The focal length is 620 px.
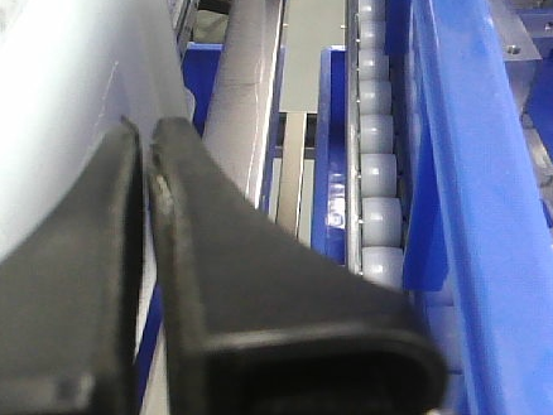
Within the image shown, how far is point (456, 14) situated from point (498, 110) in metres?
0.044

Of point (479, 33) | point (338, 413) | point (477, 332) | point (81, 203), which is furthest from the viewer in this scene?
point (479, 33)

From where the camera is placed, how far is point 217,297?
0.215ft

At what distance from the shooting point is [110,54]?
26.3 centimetres

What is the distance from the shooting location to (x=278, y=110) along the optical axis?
1.306 feet

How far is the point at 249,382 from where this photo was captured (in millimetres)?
59

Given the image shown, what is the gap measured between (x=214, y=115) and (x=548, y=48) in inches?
8.49

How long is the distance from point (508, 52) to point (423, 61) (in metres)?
0.193

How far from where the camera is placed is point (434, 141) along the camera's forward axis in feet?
0.511

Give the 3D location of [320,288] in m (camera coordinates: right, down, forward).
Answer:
(0.005, 0.009, 0.067)

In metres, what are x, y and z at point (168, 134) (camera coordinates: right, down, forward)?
(-0.020, -0.013, 0.114)

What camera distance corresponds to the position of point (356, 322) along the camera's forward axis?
6.0cm

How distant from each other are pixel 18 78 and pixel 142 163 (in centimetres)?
8.9

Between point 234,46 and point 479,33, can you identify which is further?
point 234,46

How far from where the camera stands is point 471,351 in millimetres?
124

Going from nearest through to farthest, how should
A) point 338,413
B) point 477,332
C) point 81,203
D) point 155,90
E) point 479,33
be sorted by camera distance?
point 338,413
point 81,203
point 477,332
point 479,33
point 155,90

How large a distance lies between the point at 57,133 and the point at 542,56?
30.6 centimetres

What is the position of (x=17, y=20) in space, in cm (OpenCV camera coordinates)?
(-7.4, -5.4, 18.0)

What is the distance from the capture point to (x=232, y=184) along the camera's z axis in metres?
0.099

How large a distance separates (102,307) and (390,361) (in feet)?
0.101

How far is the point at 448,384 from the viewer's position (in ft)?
0.205

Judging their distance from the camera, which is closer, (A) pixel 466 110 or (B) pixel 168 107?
(A) pixel 466 110

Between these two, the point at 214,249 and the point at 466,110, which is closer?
the point at 214,249
